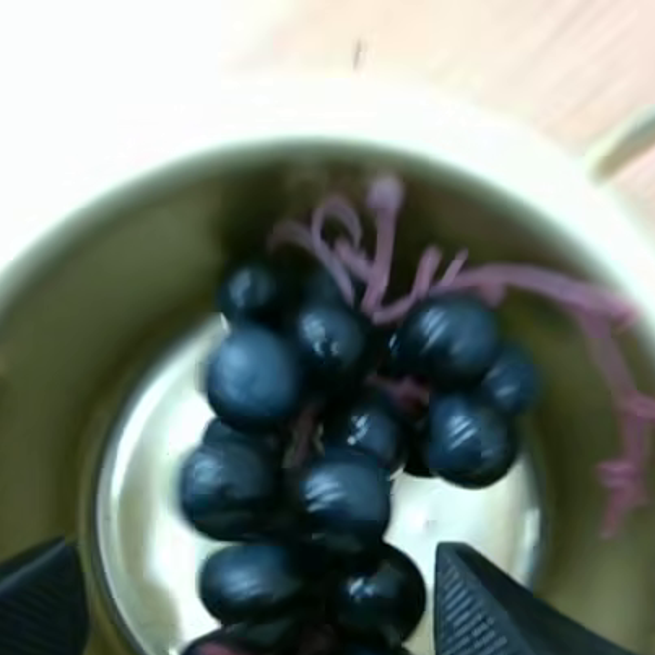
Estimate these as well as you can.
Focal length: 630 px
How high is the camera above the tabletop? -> 7.3in.
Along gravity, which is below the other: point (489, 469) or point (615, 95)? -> Point (615, 95).
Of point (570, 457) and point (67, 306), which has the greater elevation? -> Point (67, 306).
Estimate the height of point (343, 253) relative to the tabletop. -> 1.6in.
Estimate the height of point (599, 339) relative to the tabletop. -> 2.2in.
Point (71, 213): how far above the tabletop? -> 2.8in.
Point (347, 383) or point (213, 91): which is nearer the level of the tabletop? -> Point (213, 91).
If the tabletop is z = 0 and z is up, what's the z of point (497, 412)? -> 1.8in.
